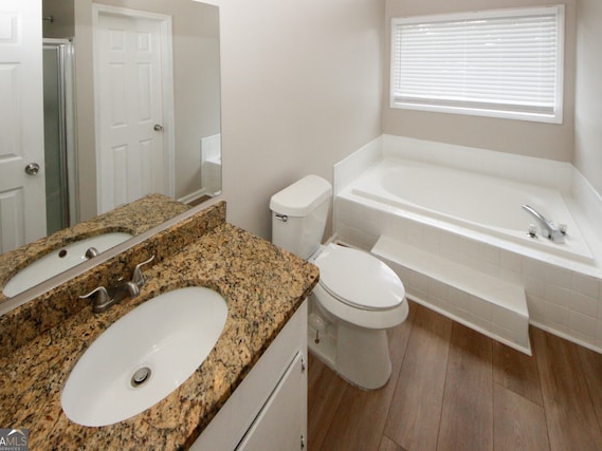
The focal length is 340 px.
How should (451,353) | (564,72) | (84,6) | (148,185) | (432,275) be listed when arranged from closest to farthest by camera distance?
1. (84,6)
2. (148,185)
3. (451,353)
4. (432,275)
5. (564,72)

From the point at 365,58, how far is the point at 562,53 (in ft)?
4.70

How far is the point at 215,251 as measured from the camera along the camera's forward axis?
46.7 inches

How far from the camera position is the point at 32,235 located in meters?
0.82

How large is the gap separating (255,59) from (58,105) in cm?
97

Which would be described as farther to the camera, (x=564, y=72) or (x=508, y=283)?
(x=564, y=72)

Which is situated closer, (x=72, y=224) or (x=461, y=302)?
(x=72, y=224)

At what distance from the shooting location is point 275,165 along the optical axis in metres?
1.86

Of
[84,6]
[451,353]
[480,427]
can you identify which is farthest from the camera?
[451,353]

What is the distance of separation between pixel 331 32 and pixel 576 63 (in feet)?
5.96

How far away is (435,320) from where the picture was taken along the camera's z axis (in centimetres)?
207

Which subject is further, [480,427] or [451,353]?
[451,353]

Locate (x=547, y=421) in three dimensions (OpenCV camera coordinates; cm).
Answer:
(106, 84, 146)

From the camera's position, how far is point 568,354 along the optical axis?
1808mm

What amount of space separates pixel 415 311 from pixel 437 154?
5.51 feet

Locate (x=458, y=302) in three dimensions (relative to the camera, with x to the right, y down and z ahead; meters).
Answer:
(0.95, 0.47, 2.05)

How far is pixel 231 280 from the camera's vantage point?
1.02 m

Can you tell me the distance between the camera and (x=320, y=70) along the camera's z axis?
2.14m

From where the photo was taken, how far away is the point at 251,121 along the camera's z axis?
1.62 metres

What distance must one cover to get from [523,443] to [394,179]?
2.15m

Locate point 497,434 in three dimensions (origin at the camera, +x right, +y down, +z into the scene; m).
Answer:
(0.82, 0.87, 1.41)

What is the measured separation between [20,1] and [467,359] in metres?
2.17

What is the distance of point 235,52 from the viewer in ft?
4.74
